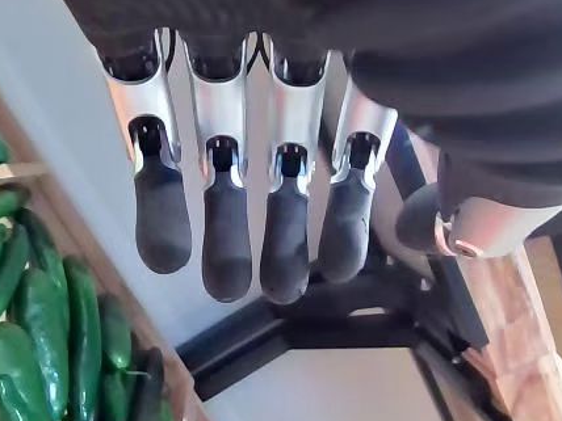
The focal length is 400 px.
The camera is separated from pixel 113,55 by 10.1 cm.
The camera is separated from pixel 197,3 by 7.4 cm.
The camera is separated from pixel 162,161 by 12.1 cm.
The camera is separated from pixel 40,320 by 48.6 cm.
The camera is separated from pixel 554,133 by 6.8 cm.
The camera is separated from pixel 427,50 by 6.3 cm.
